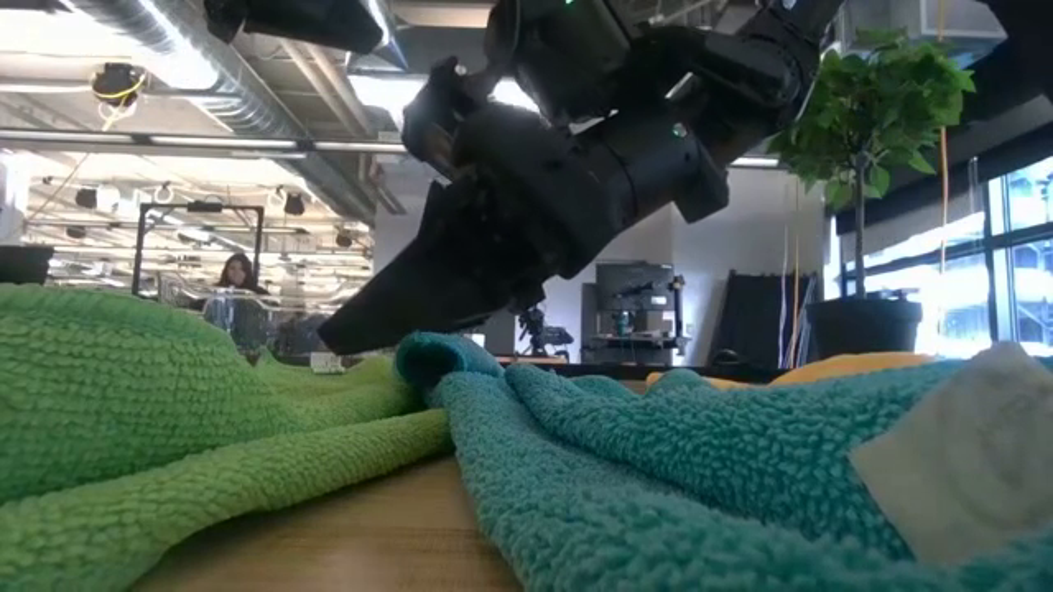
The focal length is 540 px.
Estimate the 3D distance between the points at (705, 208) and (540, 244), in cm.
15.7
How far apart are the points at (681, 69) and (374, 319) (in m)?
0.19
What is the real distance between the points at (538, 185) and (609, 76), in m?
0.12
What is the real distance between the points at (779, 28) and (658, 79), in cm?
6.8
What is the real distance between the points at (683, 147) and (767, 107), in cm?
4.6
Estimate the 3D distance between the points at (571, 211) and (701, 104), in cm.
15.5
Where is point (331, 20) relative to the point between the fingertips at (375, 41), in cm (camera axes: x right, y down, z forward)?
-1.7, 0.3, -3.3
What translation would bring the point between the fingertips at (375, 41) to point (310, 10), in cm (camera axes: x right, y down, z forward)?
-2.6, 0.2, -4.3
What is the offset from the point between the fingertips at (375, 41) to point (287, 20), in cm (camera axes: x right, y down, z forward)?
-5.1, -0.5, -1.7
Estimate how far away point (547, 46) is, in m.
0.27
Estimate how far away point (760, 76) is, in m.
0.26
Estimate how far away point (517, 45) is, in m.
0.28
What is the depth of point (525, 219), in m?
0.17
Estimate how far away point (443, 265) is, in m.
0.23
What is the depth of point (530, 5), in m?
0.27
